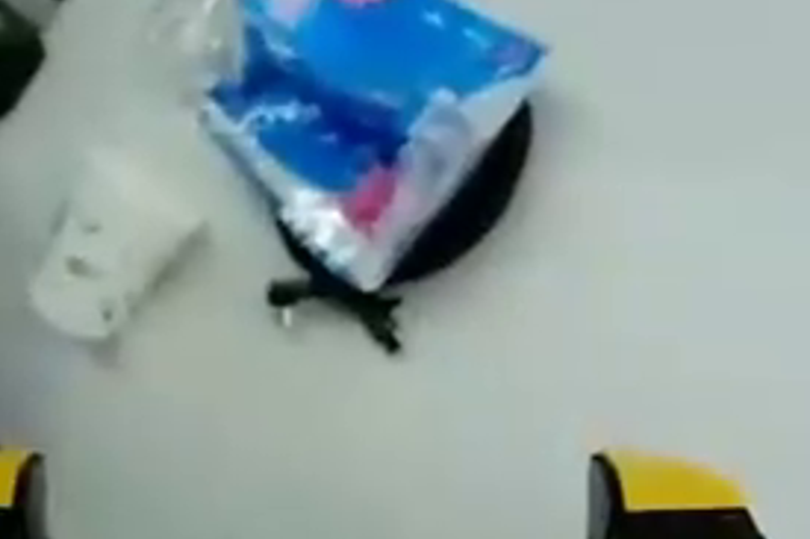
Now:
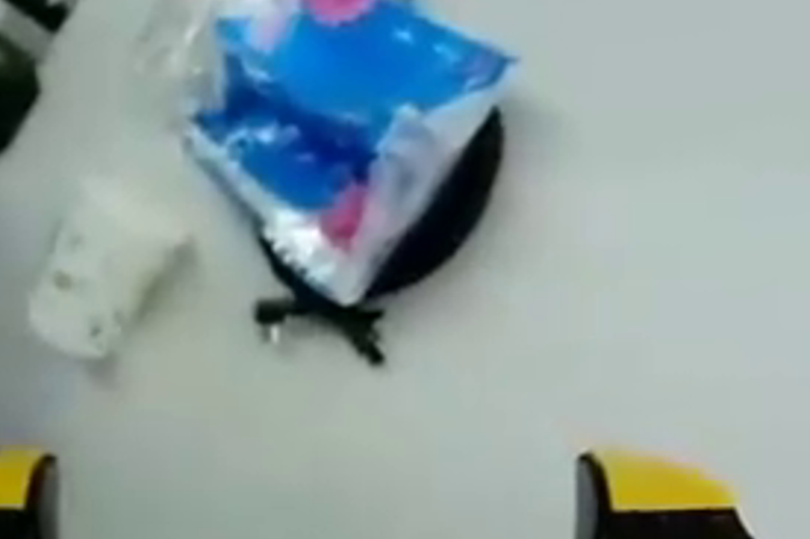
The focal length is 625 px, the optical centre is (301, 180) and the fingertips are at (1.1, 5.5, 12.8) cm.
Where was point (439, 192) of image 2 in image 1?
[468, 179]
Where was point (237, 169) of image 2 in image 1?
[254, 146]
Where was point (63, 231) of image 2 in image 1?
[71, 211]
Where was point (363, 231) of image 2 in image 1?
[389, 216]
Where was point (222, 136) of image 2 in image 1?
[239, 112]
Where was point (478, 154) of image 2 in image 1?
[508, 143]
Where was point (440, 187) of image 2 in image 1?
[469, 174]
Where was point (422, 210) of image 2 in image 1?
[450, 197]
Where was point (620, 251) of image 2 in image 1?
[644, 248]
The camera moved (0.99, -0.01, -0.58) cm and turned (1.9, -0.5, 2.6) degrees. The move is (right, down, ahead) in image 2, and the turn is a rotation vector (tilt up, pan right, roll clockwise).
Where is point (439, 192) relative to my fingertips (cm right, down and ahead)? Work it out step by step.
Same point in image 1: (468, 179)
Lens distortion: small
With the camera's turn undone = (468, 179) rotated by (-1.9, 0.5, -2.6) degrees = (474, 192)
Parallax in x = 474 − 439 = 35 px
Pixels from centre = 474 − 301 = 173 px
Depth = (focal length × move right − pixels from centre × move ahead) / parallax = (625 × 0.99 − 173 × (-0.58)) / 35 = (618.75 − (-100.34)) / 35 = 719.09 / 35 = 20.5 cm
Right of the camera = (x − centre x) × depth / focal length = (439 − 301) × 20.5 / 625 = 4.5 cm
Down from the camera = (y − centre y) × depth / focal length = (192 − 180) × 20.5 / 625 = 0.4 cm
Offset = (right, down, depth) − fingertips = (4.5, 0.4, 20.5) − (1.1, 5.5, 12.8) = (3.4, -5.1, 7.7) cm
If I closed now, would that point be between the fingertips? no
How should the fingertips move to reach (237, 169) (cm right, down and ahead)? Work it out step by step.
Same point in image 1: (254, 146)
Lens distortion: small
With the camera's turn undone = (254, 146) rotated by (-1.9, 0.5, -2.6) degrees = (259, 169)
Parallax in x = 259 − 237 = 22 px
Pixels from centre = 259 − 301 = -42 px
Depth = (focal length × move right − pixels from centre × move ahead) / parallax = (625 × 0.99 − (-42) × (-0.58)) / 22 = (618.75 − 24.36) / 22 = 594.39 / 22 = 27.0 cm
Right of the camera = (x − centre x) × depth / focal length = (237 − 301) × 27.0 / 625 = -2.8 cm
Down from the camera = (y − centre y) × depth / focal length = (169 − 180) × 27.0 / 625 = -0.5 cm
Offset = (right, down, depth) − fingertips = (-2.8, -0.5, 27.0) − (1.1, 5.5, 12.8) = (-3.9, -6.0, 14.2) cm
If I closed now, would that point be between the fingertips? no
